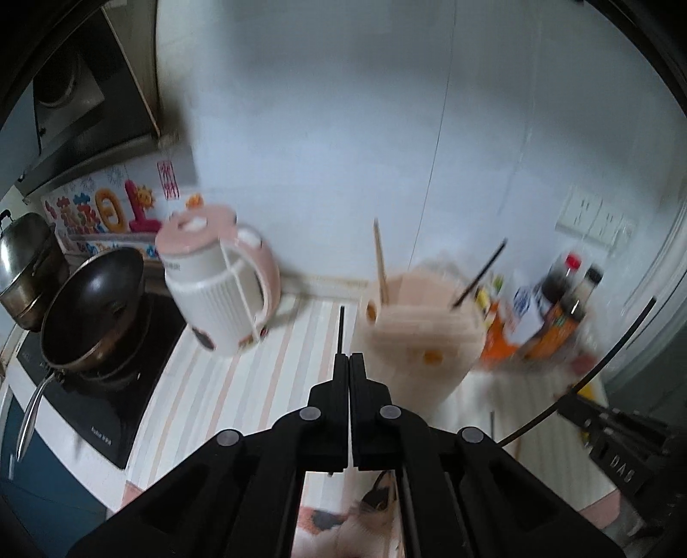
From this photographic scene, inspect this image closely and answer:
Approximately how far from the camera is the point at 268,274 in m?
0.339

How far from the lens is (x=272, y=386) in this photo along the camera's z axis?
406mm

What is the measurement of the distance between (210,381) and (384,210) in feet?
1.353

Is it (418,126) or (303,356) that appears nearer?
(418,126)

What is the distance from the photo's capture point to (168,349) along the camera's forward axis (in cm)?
42.9

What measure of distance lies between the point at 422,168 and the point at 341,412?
363 millimetres

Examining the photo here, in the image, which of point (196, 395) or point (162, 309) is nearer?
point (196, 395)

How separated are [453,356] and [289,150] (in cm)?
35.1

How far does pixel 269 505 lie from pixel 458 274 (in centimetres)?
44.4

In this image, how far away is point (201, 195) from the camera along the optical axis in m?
0.410

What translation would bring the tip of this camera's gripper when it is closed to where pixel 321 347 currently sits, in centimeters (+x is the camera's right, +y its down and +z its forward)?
(-4.1, 6.4, 33.8)

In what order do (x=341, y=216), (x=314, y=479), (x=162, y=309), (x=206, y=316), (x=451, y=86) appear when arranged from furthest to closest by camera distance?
(x=162, y=309) > (x=341, y=216) > (x=206, y=316) > (x=314, y=479) > (x=451, y=86)

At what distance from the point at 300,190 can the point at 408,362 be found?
12.10 inches

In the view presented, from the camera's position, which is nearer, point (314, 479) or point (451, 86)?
point (451, 86)

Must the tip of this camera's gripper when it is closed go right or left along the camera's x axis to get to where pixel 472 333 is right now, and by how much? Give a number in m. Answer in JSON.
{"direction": "right", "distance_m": 0.137}

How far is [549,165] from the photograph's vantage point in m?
0.286

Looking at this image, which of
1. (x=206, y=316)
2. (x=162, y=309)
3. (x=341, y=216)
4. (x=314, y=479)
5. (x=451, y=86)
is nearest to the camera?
(x=451, y=86)

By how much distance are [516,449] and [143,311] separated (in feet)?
2.376

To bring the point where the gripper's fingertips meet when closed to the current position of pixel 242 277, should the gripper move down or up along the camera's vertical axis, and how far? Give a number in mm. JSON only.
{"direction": "up", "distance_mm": 56}

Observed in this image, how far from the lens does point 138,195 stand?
0.409 metres

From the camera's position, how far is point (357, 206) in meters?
0.407

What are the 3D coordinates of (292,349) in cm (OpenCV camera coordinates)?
(-9.4, 10.2, 46.0)

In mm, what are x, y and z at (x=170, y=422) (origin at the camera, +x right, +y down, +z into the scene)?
(-293, 218, 331)

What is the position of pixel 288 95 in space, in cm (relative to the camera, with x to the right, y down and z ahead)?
(-7.7, -27.1, 28.1)

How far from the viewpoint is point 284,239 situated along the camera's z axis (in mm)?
470

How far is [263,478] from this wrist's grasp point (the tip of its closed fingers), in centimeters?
8.4

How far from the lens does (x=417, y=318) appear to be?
0.269 meters
